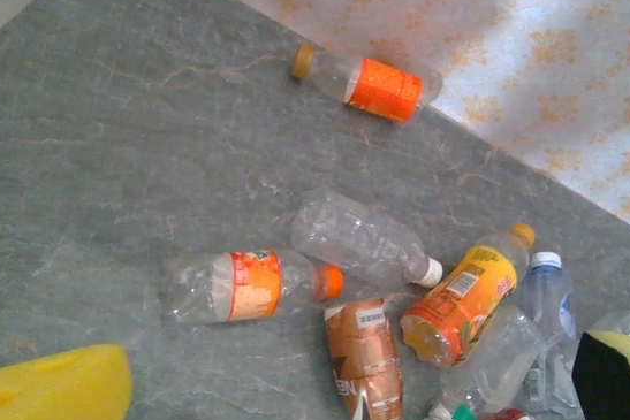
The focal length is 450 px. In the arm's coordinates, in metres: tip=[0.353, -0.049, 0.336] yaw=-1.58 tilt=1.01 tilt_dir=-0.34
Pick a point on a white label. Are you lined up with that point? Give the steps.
White label: pixel (371, 317)
Spot straight below the gripper: (169, 403)
Error right in the image ≈ 0.145 m
Error up in the image ≈ 0.065 m
Image right, in the arm's axes = (cos(yaw), sin(yaw)) = (cos(-1.58), sin(-1.58)) = (-0.009, -1.000)
Image up, in the arm's axes = (-sin(yaw), cos(yaw)) = (1.000, -0.009)
Move = error right · image right + error up · image up = 0.145 · (-0.009, -1.000) + 0.065 · (1.000, -0.009) = (0.064, -0.146) m
New position = tip + move = (0.353, -0.049) + (0.064, -0.146) = (0.417, -0.195) m
Length of the move = √(0.064² + (-0.146)²) = 0.159 m
Lined up (within 0.02 m)? 0.159 ≥ 0.02, so no
